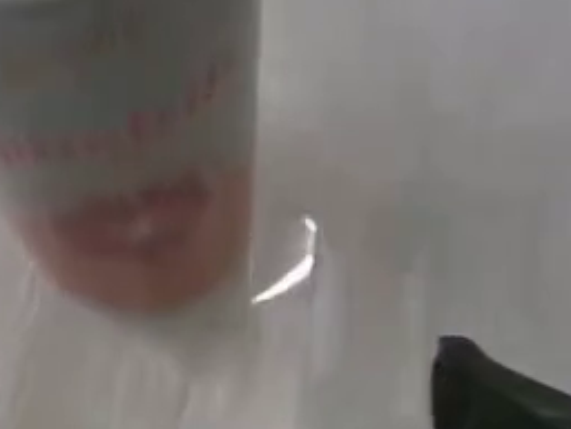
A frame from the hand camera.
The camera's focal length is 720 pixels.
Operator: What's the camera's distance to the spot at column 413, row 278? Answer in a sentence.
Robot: The distance from the camera to the spot at column 413, row 278 is 21.5 cm.
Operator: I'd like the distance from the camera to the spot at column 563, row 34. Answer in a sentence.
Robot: From the lens, the spot at column 563, row 34 is about 25.4 cm away.
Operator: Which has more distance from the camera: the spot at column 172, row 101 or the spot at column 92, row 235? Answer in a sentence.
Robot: Of the spot at column 92, row 235 and the spot at column 172, row 101, the more distant from the viewpoint is the spot at column 92, row 235.
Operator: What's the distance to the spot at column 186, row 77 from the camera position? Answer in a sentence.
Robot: Relative to the camera, the spot at column 186, row 77 sits at a depth of 11.9 cm.
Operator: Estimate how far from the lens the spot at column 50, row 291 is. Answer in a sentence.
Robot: From the viewpoint of this photo, the spot at column 50, row 291 is 20.5 cm away.
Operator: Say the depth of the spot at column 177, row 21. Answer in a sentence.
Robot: From the lens, the spot at column 177, row 21 is about 10.8 cm away.
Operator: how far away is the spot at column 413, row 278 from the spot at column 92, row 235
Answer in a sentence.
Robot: The spot at column 92, row 235 and the spot at column 413, row 278 are 10.0 cm apart.
